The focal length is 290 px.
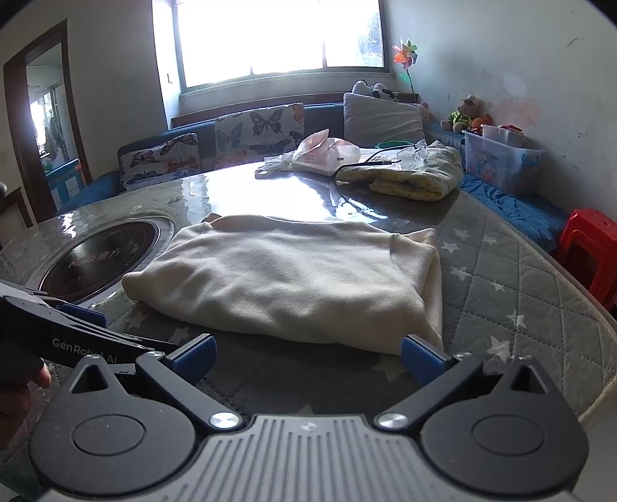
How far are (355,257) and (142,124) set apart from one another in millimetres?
2225

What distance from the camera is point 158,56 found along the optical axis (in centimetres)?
149.3

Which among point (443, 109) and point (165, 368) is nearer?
point (165, 368)

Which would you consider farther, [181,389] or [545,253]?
[545,253]

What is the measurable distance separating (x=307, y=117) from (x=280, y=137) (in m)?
0.247

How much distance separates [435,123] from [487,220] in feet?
6.390

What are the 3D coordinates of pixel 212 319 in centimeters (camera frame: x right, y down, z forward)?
(-7.5, 4.1, 21.3)

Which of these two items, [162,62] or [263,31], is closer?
[162,62]

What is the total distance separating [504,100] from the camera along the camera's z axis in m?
1.190

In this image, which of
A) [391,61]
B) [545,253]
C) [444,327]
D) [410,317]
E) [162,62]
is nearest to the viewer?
[410,317]

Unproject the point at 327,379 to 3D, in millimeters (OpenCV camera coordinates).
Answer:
(13, 73, 176)

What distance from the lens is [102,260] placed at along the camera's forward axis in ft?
1.147

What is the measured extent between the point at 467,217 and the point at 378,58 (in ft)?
9.563

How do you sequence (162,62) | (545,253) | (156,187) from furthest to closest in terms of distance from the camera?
1. (162,62)
2. (156,187)
3. (545,253)

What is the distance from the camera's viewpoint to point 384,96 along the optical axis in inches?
71.32

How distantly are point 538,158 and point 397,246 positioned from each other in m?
1.440

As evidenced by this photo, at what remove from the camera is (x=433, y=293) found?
21.1 centimetres

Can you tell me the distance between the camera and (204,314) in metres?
0.215

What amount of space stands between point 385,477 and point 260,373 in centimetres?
15.6

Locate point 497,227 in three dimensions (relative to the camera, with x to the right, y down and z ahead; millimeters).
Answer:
(250, -52, 317)

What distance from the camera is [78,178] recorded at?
8.867 ft

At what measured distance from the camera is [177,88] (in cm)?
203.3

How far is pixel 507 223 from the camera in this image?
0.326 metres
